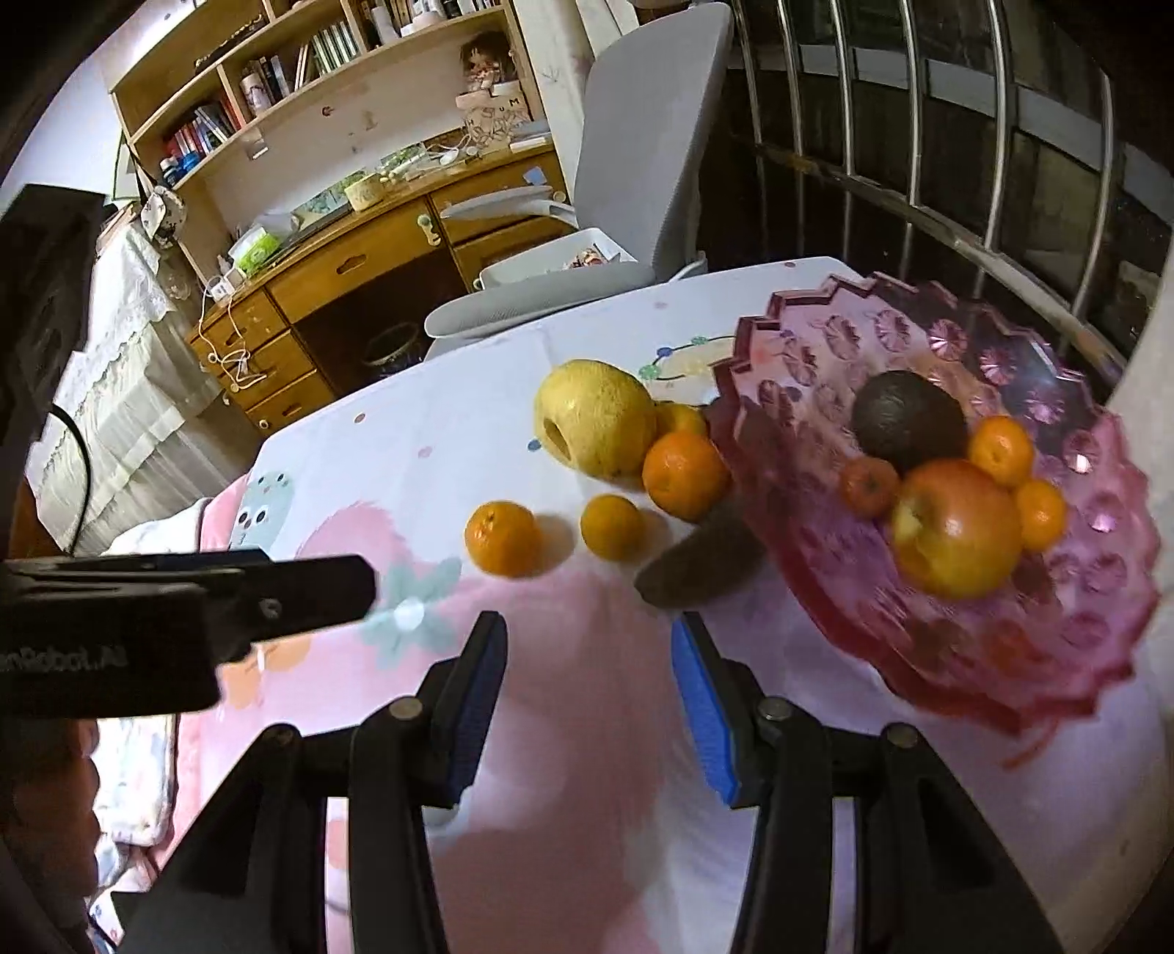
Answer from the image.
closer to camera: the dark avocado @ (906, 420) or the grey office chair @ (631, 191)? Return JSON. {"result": "dark avocado"}
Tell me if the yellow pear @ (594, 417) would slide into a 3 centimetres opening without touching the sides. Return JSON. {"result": false}
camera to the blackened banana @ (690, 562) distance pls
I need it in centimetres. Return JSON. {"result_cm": 20.3}
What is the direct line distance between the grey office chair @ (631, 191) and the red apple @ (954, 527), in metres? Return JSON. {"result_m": 0.596}
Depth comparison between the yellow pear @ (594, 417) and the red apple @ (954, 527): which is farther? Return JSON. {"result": "yellow pear"}
